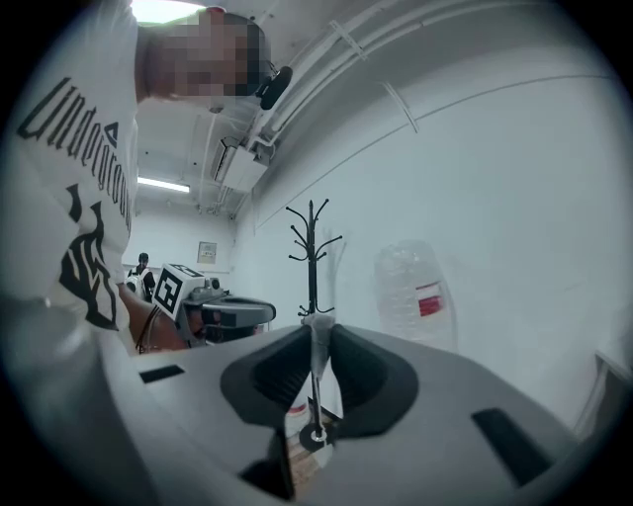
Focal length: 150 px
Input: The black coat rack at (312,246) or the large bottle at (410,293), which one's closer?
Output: the large bottle
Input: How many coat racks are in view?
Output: One
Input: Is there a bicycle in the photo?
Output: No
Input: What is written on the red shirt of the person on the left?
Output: The shirt is white, not red, and the dark lettering on it appears to begin with "Undergroun".
